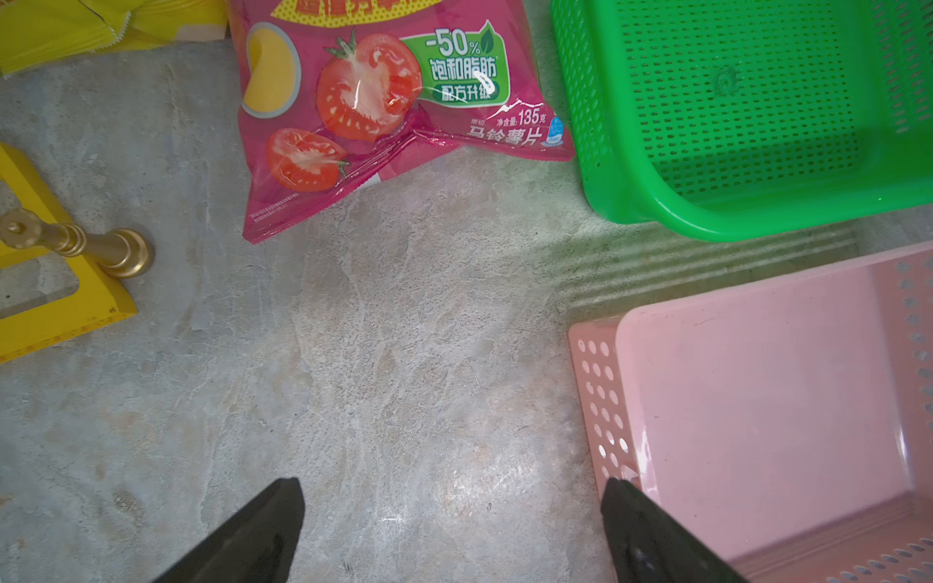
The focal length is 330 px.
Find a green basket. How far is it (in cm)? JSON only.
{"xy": [753, 112], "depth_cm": 29.8}
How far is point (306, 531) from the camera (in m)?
0.227
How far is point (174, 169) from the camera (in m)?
0.227
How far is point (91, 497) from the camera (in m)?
0.211
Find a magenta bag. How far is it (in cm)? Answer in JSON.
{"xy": [374, 83], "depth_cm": 16.0}
